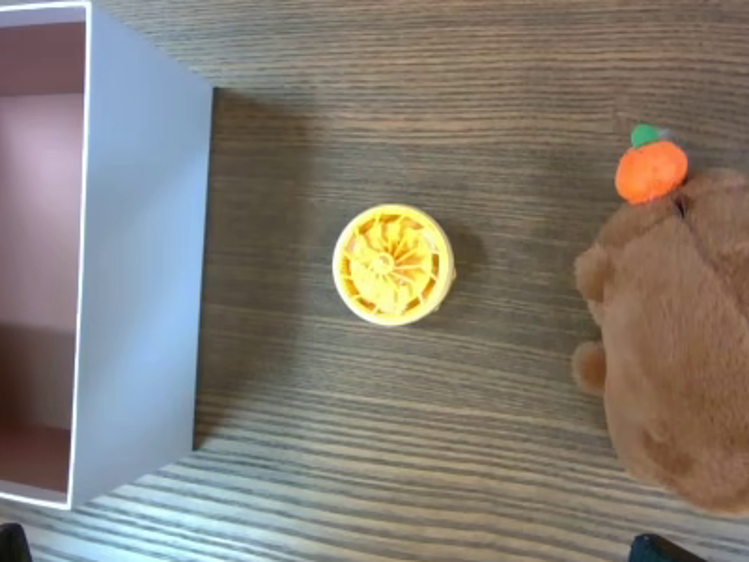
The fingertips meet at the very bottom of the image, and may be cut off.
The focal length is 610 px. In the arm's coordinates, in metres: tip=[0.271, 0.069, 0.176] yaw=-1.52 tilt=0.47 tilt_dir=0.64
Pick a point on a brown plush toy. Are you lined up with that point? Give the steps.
Brown plush toy: pixel (744, 366)
Going straight down, the gripper lands at: (451, 393)
Offset right in the image ≈ 0.086 m
Offset up in the image ≈ 0.024 m
Image right, in the arm's axes = (cos(yaw), sin(yaw)) = (cos(-1.52), sin(-1.52)) = (0.051, -0.999)
Image up, in the arm's axes = (-sin(yaw), cos(yaw)) = (0.999, 0.051)
Move = offset right × image right + offset up × image up = 0.086 × (0.051, -0.999) + 0.024 × (0.999, 0.051) = (0.028, -0.085) m
Goal = tip + move = (0.271, 0.069) + (0.028, -0.085) = (0.299, -0.016) m
Distance to move = √(0.028² + (-0.085)²) = 0.089 m
Lined up (within 0.02 m)? 0.089 ≥ 0.02, so no
